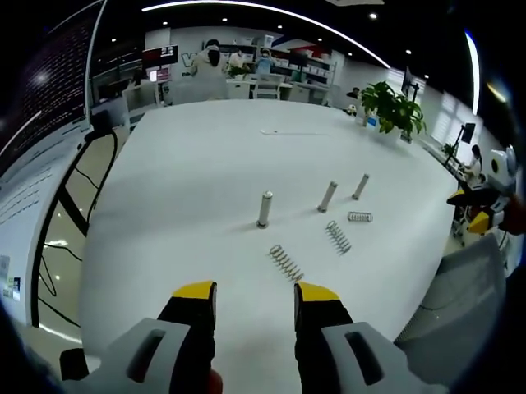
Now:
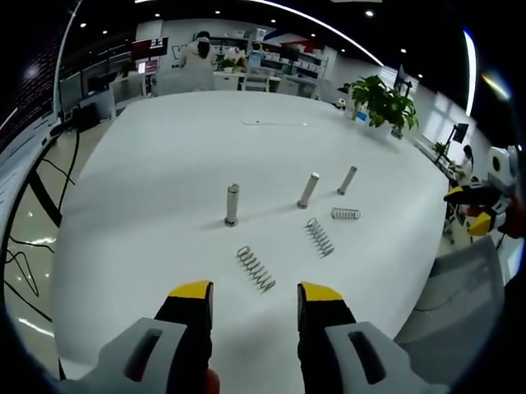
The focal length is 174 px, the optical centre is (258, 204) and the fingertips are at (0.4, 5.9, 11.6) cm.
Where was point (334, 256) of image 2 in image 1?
[350, 253]
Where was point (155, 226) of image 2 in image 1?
[189, 230]
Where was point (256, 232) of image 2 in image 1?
[284, 233]
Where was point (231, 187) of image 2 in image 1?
[265, 194]
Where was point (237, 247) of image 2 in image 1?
[269, 246]
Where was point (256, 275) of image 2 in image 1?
[288, 269]
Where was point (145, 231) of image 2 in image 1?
[180, 235]
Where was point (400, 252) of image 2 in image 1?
[409, 251]
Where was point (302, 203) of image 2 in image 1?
[322, 207]
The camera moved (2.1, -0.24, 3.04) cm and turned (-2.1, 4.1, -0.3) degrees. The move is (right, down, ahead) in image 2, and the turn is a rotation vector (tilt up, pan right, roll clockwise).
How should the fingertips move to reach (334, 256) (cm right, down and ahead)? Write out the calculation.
Match in image 1: (350, 253)
Lens distortion: too large to triangulate
Depth by eye: about 20.4 cm
Right of the camera: about 9.8 cm
Down from the camera: about 6.7 cm
From the fingertips = (right, down, depth) - fingertips = (9.8, 6.7, 20.4) - (0.4, 5.9, 11.6) = (9.4, 0.8, 8.8) cm
Between the fingers? no
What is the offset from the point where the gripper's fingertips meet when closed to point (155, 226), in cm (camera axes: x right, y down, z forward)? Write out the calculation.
Match in image 1: (189, 230)
Lens distortion: too large to triangulate
Depth by eye: about 19.3 cm
Right of the camera: about -13.2 cm
Down from the camera: about 2.8 cm
From the fingertips = (right, down, depth) - fingertips = (-13.2, 2.8, 19.3) - (0.4, 5.9, 11.6) = (-13.6, -3.1, 7.7) cm
Between the fingers? no
